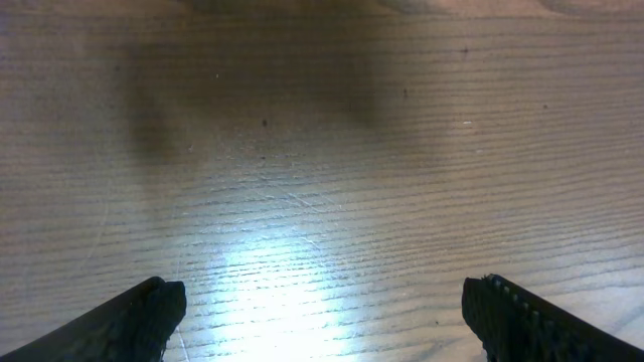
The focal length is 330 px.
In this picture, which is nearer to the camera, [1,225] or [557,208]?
[1,225]

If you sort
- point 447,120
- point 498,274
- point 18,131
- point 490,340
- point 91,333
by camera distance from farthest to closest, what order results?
point 498,274, point 447,120, point 18,131, point 490,340, point 91,333

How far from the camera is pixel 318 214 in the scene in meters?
0.160

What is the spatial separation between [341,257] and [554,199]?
0.439 feet

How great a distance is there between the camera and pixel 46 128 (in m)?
0.127

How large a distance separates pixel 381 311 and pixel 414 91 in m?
0.117

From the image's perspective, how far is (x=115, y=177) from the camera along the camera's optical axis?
136mm

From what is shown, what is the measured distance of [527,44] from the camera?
0.556 ft

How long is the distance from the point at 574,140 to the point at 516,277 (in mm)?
87

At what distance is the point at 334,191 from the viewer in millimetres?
159

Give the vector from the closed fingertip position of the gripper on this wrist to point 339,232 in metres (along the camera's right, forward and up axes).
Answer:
(0.009, 0.069, 0.008)

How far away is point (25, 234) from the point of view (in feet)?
0.432

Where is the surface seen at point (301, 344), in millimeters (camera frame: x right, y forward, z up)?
(-12, 171, -85)

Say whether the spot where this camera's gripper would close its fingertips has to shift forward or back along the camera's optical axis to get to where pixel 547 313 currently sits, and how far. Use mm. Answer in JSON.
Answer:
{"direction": "back", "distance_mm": 27}

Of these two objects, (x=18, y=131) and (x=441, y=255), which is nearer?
(x=18, y=131)

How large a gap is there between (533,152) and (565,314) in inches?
5.53

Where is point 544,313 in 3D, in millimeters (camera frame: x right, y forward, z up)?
(46, 68, -28)

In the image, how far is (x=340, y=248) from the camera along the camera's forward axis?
0.166m

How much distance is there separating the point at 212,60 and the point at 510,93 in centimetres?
15.0

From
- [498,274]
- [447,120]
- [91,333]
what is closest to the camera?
[91,333]

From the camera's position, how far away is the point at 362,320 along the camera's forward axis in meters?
0.177

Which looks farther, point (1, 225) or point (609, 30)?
point (609, 30)

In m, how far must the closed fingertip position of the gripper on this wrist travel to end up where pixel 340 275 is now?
0.075

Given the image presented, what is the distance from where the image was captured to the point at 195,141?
0.461ft

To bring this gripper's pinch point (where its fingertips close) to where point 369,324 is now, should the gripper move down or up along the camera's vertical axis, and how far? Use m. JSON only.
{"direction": "down", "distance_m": 0.044}

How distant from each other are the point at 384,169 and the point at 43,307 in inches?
6.44

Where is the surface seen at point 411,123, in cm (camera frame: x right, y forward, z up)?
(4.3, 16.2, 2.9)
